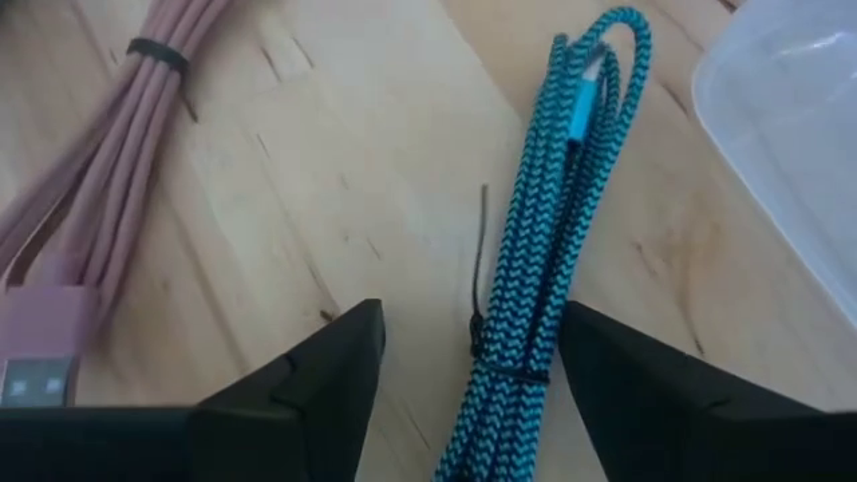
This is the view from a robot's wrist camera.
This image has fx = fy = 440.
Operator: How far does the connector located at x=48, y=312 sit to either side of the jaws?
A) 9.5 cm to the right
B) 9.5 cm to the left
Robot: B) 9.5 cm to the left
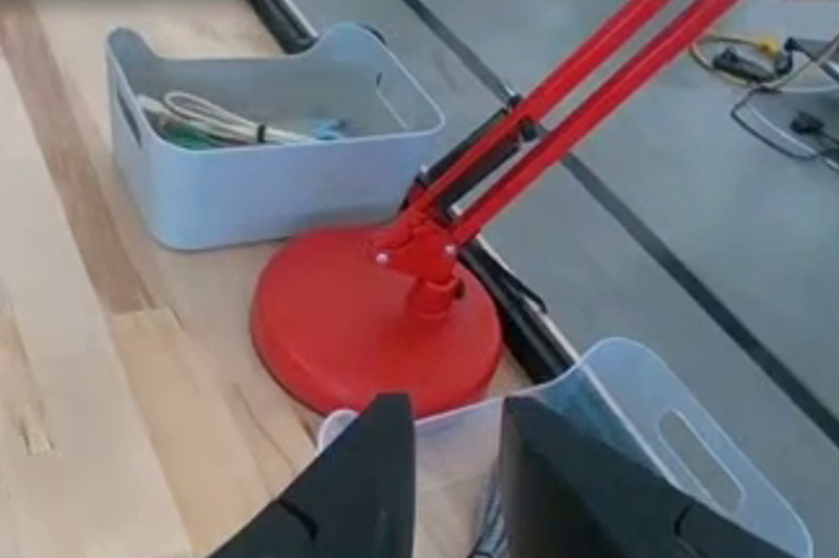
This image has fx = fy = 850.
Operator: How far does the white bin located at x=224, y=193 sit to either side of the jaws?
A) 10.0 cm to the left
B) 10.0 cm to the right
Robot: A) 10.0 cm to the left
